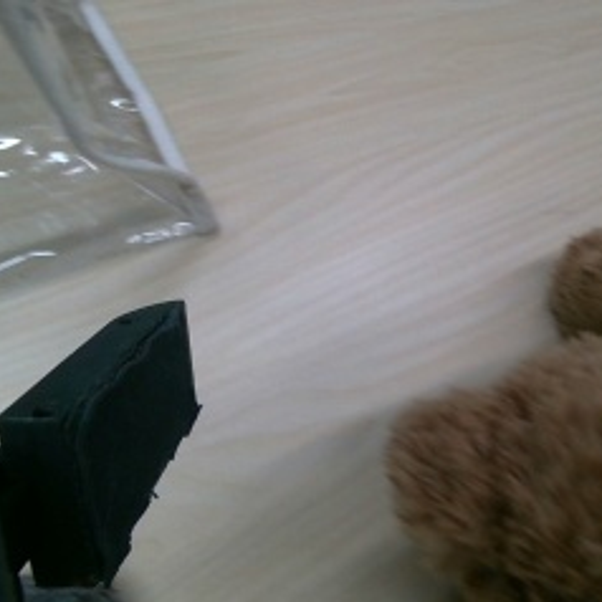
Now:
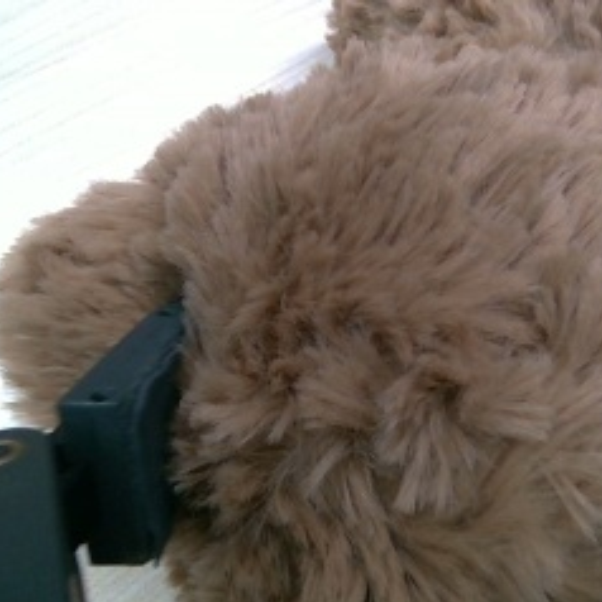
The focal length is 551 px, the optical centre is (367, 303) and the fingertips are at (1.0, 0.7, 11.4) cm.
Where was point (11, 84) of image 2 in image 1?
[311, 267]
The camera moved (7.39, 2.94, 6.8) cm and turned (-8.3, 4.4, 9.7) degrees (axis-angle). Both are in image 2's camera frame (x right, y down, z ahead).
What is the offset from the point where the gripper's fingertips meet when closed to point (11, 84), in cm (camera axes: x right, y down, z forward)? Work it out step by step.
In image 1: (311, 267)
Lens distortion: small
With the camera's turn undone = (311, 267) rotated by (8.3, -4.4, -9.7) degrees = (254, 199)
Parallax in x = 254 - 11 = 243 px
Pixels from centre = 254 - 367 = -113 px
Depth = (focal length × move right - pixels from centre × move ahead) / parallax = (551 × 7.39 - (-113) × 6.8) / 243 = (4071.89 - (-768.4)) / 243 = 4840.29 / 243 = 19.9 cm
Right of the camera ≈ -13.0 cm
Down from the camera ≈ -8.0 cm
Offset = (right, down, depth) - fingertips = (-13.0, -8.0, 19.9) - (1.0, 0.7, 11.4) = (-14.0, -8.7, 8.5) cm
Between the fingers? no
